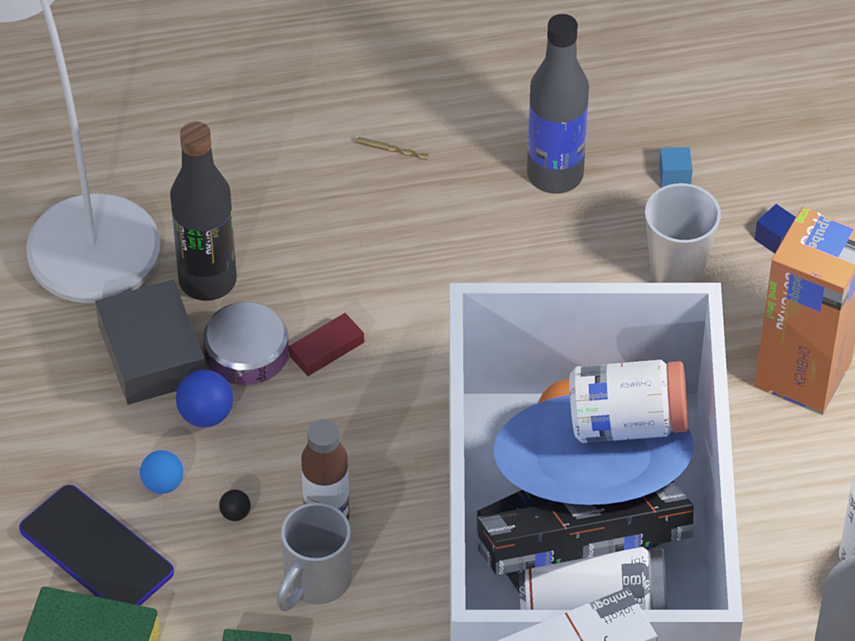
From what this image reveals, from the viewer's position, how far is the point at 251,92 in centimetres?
357.8

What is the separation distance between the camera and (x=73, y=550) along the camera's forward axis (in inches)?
126.83

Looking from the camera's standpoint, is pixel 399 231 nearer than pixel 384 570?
No

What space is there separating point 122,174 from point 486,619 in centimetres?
76.9

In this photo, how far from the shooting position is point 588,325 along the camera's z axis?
3.246 meters

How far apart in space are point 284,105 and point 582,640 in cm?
93.4

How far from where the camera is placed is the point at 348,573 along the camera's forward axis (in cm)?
318.9

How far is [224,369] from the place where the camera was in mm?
3330

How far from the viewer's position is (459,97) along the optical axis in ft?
11.725

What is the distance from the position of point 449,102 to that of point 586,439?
553mm

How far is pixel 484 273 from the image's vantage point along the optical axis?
3.433 meters

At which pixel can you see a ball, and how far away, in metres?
[204,398], 3.275 metres

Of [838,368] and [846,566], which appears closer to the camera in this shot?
[846,566]

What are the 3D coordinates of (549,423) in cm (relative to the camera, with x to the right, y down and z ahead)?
(11.7, 9.9, 321.0)

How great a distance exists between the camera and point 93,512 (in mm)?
3248

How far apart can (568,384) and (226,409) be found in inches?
13.28

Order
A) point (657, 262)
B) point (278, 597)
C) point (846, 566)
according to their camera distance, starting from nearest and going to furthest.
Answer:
point (846, 566) < point (278, 597) < point (657, 262)

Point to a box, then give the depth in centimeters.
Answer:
(809, 313), 321.3 centimeters

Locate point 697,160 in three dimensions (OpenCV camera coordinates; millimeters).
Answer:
(285, -169, 3522)
